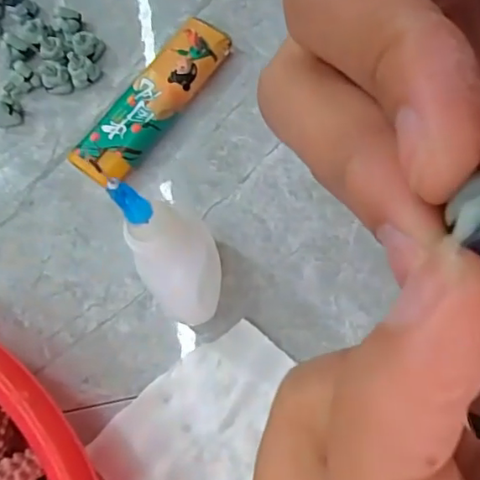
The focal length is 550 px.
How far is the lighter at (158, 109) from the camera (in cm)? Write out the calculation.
Opposite edges: (216, 28), (88, 176)
Real size ≈ 7.8 cm
Size in pixels = √((216 − 88)² + (176 − 28)²) = 196 px
Distance = focal length × real size ÷ size in pixels = 550 × 7.8 ÷ 196 = 21.9 cm
